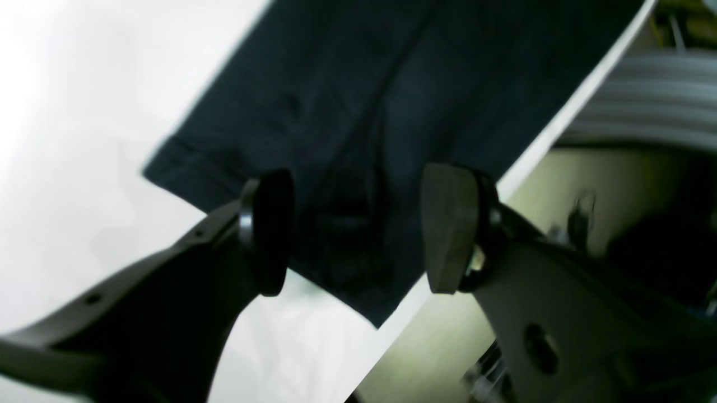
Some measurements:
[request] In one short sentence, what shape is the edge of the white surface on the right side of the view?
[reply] It is a straight edge running diagonally.
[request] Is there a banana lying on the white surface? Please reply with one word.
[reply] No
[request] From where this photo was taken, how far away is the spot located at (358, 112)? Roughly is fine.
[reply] 203 millimetres
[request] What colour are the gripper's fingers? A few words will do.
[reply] Black or dark grey
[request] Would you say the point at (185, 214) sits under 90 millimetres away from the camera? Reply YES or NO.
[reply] NO
